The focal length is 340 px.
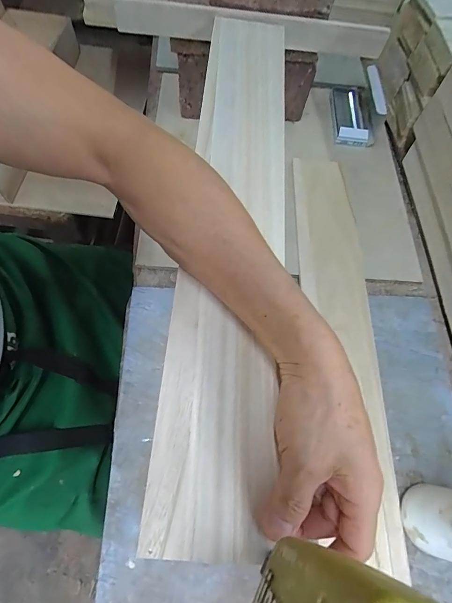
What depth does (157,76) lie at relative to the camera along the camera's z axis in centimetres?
63.0

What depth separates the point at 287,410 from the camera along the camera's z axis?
0.661 ft

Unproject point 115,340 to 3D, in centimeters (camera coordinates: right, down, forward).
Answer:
(-17.0, 5.9, 52.5)

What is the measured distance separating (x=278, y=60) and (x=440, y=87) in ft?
0.816

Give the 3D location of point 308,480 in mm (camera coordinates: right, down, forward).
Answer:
(45, 99, 189)

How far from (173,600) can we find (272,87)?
0.526m

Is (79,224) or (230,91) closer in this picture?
(230,91)

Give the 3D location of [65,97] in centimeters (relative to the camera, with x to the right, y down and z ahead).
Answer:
(-10.4, -13.2, 22.2)

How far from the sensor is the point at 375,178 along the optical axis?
54.9 cm

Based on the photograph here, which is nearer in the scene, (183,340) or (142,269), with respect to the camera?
(183,340)

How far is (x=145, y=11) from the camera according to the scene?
44.1 centimetres

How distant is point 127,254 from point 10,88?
1.371ft

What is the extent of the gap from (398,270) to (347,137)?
0.811 ft

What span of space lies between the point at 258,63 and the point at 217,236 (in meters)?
0.299

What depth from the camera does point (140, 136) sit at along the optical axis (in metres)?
0.242

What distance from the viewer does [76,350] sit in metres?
0.454

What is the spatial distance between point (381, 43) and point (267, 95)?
0.225 metres

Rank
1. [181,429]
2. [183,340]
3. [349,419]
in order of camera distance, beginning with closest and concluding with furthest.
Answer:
[349,419] < [181,429] < [183,340]

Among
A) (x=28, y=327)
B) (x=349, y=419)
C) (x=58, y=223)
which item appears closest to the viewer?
(x=349, y=419)

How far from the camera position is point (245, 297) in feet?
0.753

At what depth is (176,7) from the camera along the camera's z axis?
0.424 m

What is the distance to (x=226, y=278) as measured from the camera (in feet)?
0.759
